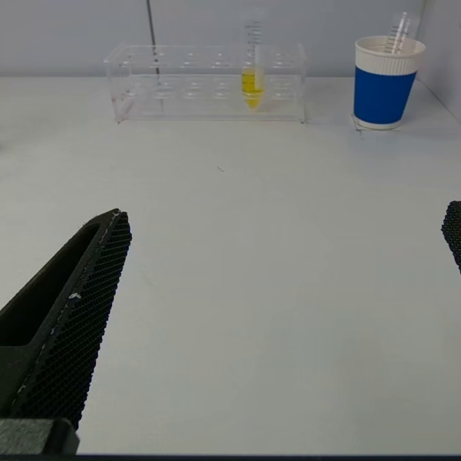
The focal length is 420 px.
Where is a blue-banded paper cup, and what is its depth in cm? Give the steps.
Position in the image: (387, 71)
Opposite edges: (387, 128), (390, 53)
Span in the image = sqrt((390 - 387)^2 + (128 - 53)^2) = 75 px
Physical span ≈ 8.8 cm
Depth = focal length * physical span / span in the image = 420 * 8.8 / 75 = 49.3 cm
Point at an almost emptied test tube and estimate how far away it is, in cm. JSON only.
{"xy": [253, 77], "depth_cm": 49.6}
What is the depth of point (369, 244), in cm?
33.7
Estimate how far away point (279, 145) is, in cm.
47.3
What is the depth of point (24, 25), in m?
0.624
